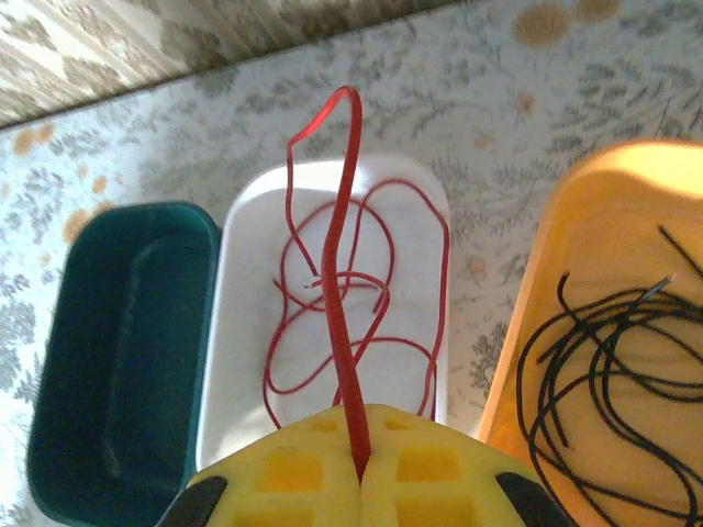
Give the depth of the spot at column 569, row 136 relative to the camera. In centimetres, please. 30.5
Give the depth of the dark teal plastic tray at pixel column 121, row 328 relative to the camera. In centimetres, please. 40.6
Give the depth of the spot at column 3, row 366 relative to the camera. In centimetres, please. 46.7
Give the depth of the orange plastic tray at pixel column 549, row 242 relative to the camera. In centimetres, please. 24.0
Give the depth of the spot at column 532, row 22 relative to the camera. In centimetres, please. 33.4
